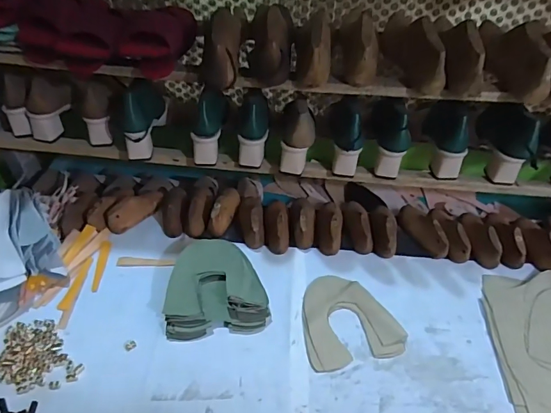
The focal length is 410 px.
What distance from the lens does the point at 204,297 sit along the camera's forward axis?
0.708 meters

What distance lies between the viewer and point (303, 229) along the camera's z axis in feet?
2.631

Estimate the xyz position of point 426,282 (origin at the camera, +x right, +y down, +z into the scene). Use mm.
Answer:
(286, 146, 790)

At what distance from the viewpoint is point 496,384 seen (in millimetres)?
647

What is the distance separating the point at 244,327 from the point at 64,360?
0.290m

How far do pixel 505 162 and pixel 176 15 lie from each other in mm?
679

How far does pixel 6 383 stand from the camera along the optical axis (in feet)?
1.963

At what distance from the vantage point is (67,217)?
0.804m

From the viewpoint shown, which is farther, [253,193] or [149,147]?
[253,193]

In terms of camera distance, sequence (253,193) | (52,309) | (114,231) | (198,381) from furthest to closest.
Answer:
1. (253,193)
2. (114,231)
3. (52,309)
4. (198,381)

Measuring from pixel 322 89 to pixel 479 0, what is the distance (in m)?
0.497

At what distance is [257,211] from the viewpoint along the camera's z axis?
821 millimetres

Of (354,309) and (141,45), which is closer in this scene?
(141,45)

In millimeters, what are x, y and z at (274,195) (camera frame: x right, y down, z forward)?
(-3, -30, 1140)

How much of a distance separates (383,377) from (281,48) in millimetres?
547

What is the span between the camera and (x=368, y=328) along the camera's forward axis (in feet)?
2.313

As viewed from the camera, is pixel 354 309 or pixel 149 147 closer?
pixel 354 309

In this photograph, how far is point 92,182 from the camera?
1018mm

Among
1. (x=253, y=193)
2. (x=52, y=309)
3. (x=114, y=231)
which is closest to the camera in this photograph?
(x=52, y=309)

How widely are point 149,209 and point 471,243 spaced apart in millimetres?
661

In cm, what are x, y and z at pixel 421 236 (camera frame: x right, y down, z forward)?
(29.0, 6.1, 83.2)

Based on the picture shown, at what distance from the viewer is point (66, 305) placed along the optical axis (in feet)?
2.331

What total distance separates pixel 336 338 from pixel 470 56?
49.4cm
